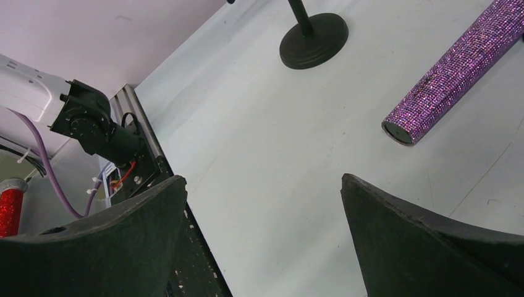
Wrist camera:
depth to the black round-base stand located at <315, 39> = 39.7 centimeters
the purple microphone located at <495, 31> distance (gripper tips) = 26.6 centimeters
the black round-base stand located at <315, 39> lateral side = right
